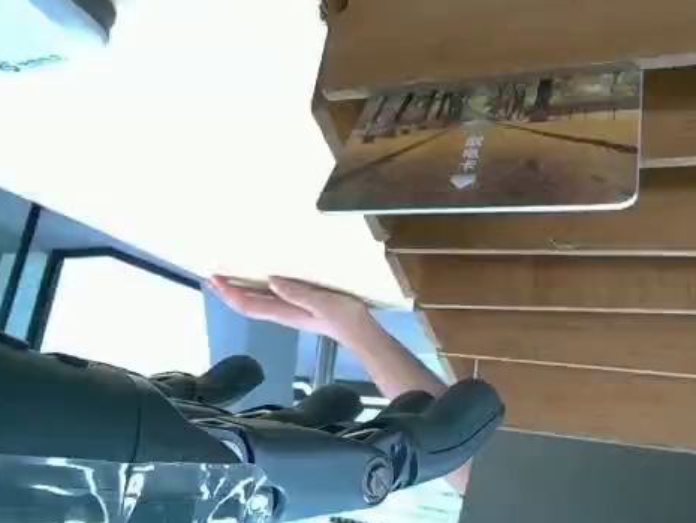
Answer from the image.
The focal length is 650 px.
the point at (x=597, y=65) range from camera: 11.2 centimetres
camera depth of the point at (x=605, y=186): 9.4 centimetres
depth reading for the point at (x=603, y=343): 18.4 centimetres
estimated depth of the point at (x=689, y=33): 10.6 centimetres
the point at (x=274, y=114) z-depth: 32.7 centimetres
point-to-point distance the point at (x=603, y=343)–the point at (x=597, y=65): 9.6 centimetres
